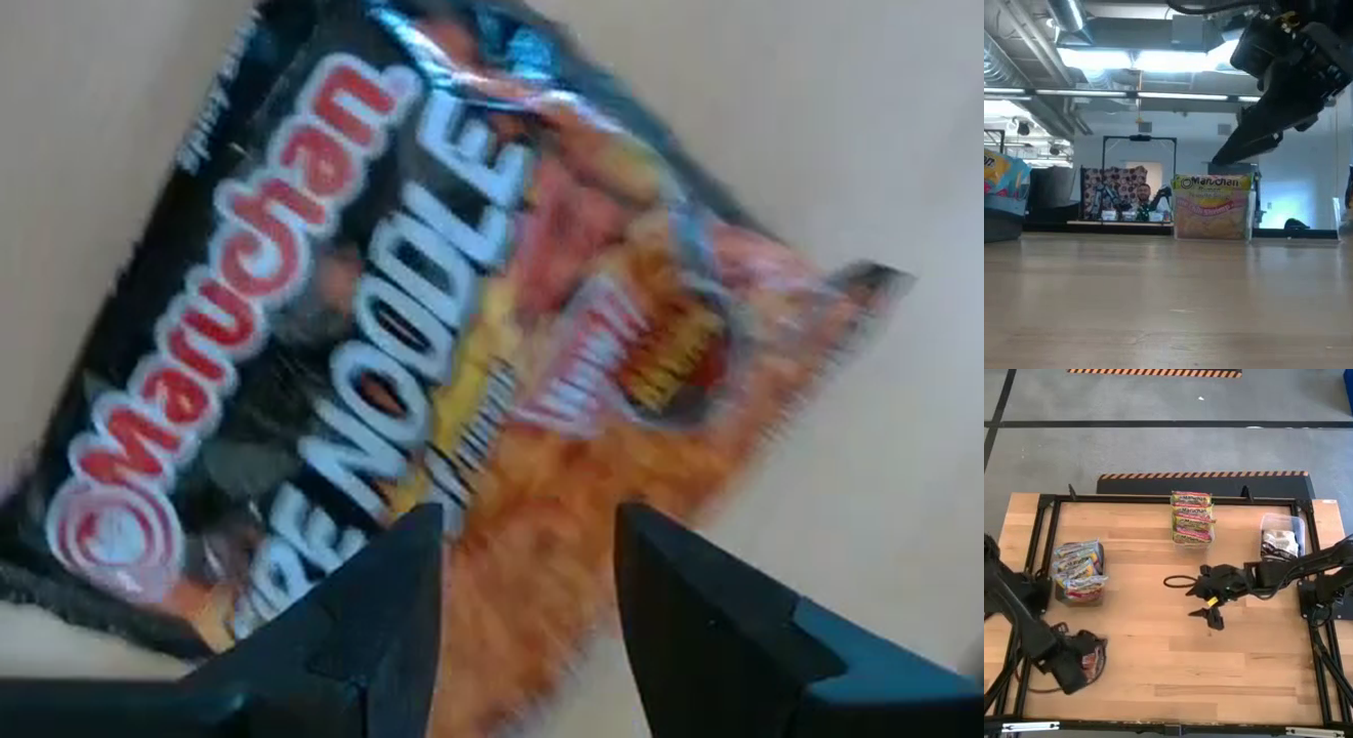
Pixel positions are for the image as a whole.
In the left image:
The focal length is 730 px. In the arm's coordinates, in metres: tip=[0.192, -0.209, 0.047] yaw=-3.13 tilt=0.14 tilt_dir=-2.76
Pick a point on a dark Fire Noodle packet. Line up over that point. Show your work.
Dark Fire Noodle packet: at (405, 407)
Going straight down, the gripper lands at: (498, 473)
Gap right in the picture: about -0.017 m
Gap up in the picture: about 0.012 m
Picture right, in the arm's axes = (cos(yaw), sin(yaw)) = (cos(-3.13), sin(-3.13)) = (-1.000, -0.012)
Picture up, in the arm's axes = (-sin(yaw), cos(yaw)) = (0.012, -1.000)
Move = gap right * picture right + gap up * picture up = -0.017 * (-1.000, -0.012) + 0.012 * (0.012, -1.000) = (0.017, -0.012) m
New position = tip + move = (0.192, -0.209) + (0.017, -0.012) = (0.209, -0.221) m
Distance to move = sqrt(0.017^2 + (-0.012)^2) = 0.021 m
Lined up before the move (within 0.02 m)? 0.021 >= 0.02, so no
